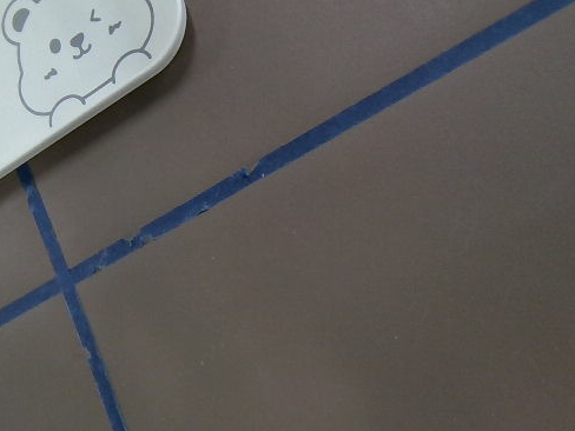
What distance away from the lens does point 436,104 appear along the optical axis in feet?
0.85

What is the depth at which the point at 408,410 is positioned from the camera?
0.26 meters

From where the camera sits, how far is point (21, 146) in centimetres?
33.4

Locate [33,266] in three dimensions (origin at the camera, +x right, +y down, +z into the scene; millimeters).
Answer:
(-155, 31, 329)

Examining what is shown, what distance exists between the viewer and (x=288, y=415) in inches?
10.81

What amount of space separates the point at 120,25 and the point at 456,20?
187 mm

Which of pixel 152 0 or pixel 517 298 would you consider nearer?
pixel 517 298

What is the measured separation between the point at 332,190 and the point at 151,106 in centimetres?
11.7

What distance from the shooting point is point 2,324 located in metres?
0.34

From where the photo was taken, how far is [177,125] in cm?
30.3

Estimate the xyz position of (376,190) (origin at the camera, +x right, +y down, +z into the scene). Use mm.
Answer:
(43, -12, 267)

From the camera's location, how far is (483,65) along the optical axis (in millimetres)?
255

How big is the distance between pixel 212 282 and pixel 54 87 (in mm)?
156

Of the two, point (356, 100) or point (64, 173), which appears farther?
point (64, 173)

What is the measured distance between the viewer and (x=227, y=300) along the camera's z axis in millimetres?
288

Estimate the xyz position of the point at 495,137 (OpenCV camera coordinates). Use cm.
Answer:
(9.5, -3.6, 25.1)

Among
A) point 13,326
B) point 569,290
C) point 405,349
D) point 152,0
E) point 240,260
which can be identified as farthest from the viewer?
point 13,326

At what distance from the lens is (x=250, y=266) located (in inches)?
11.23

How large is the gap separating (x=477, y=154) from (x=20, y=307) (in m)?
0.28

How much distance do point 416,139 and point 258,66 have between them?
0.304 feet

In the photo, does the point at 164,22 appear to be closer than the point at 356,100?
No

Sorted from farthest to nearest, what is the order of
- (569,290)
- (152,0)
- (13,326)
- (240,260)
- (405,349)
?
1. (13,326)
2. (152,0)
3. (240,260)
4. (405,349)
5. (569,290)
